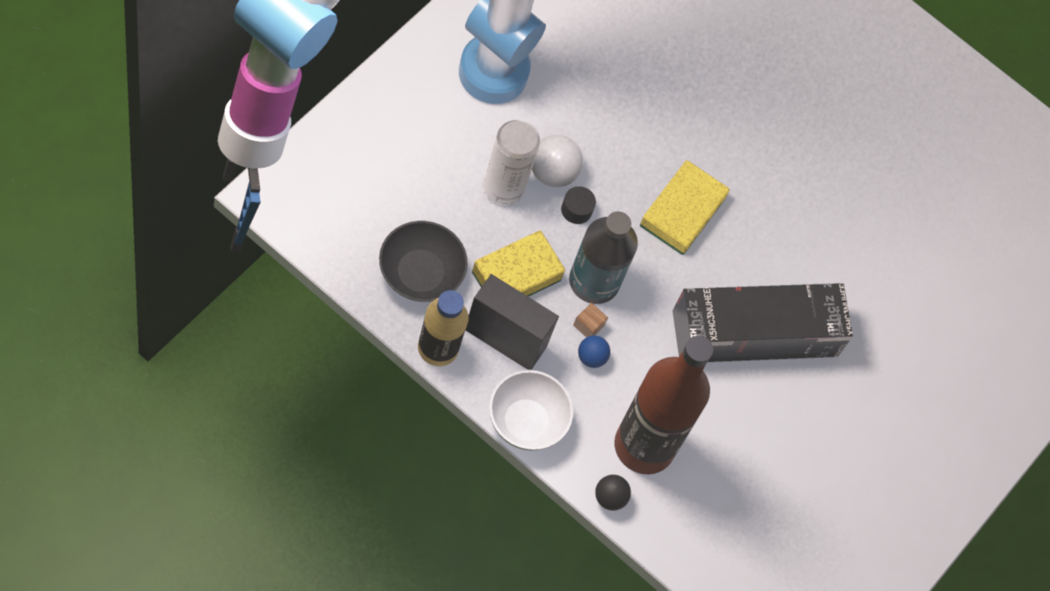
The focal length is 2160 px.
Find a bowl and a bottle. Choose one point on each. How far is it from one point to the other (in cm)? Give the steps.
Bowl: pixel (423, 260), depth: about 266.0 cm
Bottle: pixel (664, 409), depth: about 241.8 cm
Difference across the image: about 32.9 cm
Depth difference = 266.0 - 241.8 = 24.2 cm
Distance = sqrt(difference across the image^2 + depth difference^2) = sqrt(32.9^2 + 24.2^2) = 40.8 cm
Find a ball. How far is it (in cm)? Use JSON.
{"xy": [594, 351], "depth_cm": 260.6}
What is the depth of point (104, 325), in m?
3.329
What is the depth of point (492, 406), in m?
2.564
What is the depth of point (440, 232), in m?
2.656
